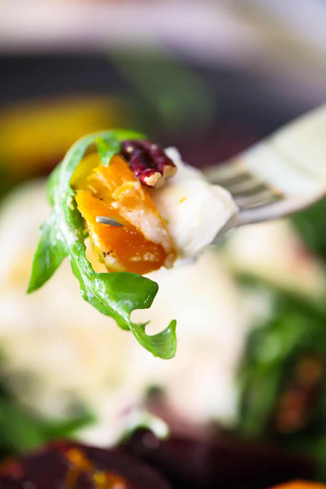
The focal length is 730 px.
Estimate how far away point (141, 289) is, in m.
0.158
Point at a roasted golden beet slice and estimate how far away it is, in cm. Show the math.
Location: (127, 211)
Edges: (84, 157), (154, 269)
Apparent size = sqrt((154 - 84)^2 + (269 - 157)^2) = 132 px
Physical size: about 3.0 cm
Distance = focal length * physical size / apparent size = 730 * 3.0 / 132 = 16.6 cm
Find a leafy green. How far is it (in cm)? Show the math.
Location: (73, 245)
Edges: (61, 163), (155, 355)
Apparent size = sqrt((155 - 61)^2 + (355 - 163)^2) = 214 px
Physical size: about 4.7 cm
Distance = focal length * physical size / apparent size = 730 * 4.7 / 214 = 16.0 cm
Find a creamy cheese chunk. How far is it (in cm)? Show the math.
Location: (192, 208)
Edges: (171, 147), (206, 245)
Apparent size = sqrt((206 - 171)^2 + (245 - 147)^2) = 104 px
Physical size: about 2.5 cm
Distance = focal length * physical size / apparent size = 730 * 2.5 / 104 = 17.5 cm
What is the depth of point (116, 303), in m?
0.155
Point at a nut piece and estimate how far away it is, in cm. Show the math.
Location: (148, 162)
Edges: (123, 141), (167, 178)
Apparent size = sqrt((167 - 123)^2 + (178 - 141)^2) = 57 px
Physical size: about 1.4 cm
Distance = focal length * physical size / apparent size = 730 * 1.4 / 57 = 17.9 cm
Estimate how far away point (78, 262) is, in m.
0.159
